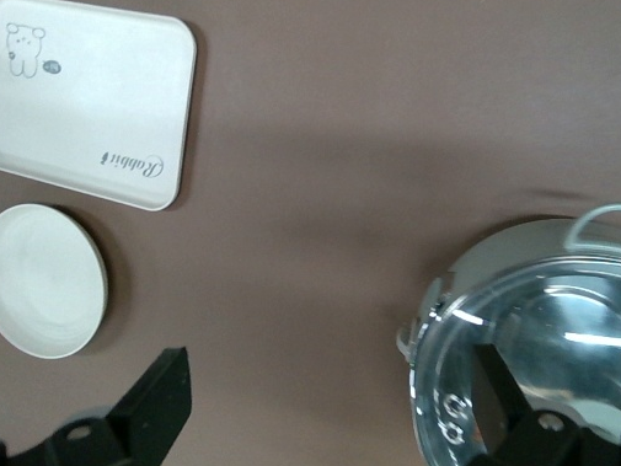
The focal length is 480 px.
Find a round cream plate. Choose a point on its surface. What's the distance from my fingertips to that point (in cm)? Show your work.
Where the fingertips would meet: at (330, 353), depth ≈ 16.4 cm
Round cream plate: at (42, 279), depth ≈ 61.1 cm
Forward = object depth - fingertip depth = 61.1 - 16.4 = 44.7 cm
Right of the fingertips ≈ -40.3 cm
Down from the fingertips ≈ 6.9 cm
Distance = √(forward² + right² + down²) = √(44.7² + (-40.3)² + 6.9²) = 60.6 cm
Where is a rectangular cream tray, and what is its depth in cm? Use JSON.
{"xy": [85, 117], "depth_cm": 56.6}
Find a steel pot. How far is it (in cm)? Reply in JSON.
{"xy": [593, 351], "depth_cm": 40.4}
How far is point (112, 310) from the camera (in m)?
0.596
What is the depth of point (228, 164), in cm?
52.7
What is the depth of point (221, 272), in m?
0.547
